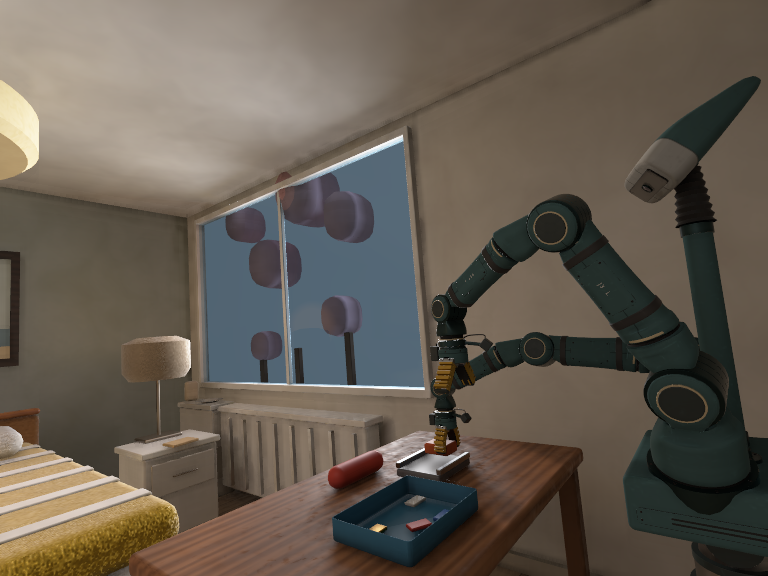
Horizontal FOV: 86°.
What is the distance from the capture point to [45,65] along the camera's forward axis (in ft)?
6.263

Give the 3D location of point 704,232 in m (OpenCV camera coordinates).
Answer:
(0.658, -0.114, 0.846)

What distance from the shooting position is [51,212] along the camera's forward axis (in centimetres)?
343.4

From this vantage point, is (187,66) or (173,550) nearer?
(173,550)

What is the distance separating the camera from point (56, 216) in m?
3.458

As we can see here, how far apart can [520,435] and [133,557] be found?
1717 millimetres

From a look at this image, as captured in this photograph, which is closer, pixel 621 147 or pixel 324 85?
pixel 621 147

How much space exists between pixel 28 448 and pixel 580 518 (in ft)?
9.460

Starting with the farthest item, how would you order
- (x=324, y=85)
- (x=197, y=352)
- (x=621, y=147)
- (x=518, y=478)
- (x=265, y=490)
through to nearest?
(x=197, y=352) → (x=265, y=490) → (x=324, y=85) → (x=621, y=147) → (x=518, y=478)

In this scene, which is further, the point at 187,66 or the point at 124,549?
the point at 187,66

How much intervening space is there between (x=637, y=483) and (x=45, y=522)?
1655mm

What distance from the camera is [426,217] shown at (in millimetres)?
2485

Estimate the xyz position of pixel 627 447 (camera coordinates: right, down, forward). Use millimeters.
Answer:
(1064, 697, 1799)

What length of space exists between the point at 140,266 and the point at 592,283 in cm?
417.5

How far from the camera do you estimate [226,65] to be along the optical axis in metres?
2.005

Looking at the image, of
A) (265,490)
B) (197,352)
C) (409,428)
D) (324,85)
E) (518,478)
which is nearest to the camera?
(518,478)

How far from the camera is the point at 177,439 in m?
2.782

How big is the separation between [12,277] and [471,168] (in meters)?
3.472

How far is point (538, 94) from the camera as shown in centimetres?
209.0

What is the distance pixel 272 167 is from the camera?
3.239 metres

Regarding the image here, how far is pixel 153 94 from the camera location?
7.185 ft

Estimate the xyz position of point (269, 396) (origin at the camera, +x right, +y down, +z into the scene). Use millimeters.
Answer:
(-939, 890, 3376)

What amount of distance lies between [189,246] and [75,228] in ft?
3.211
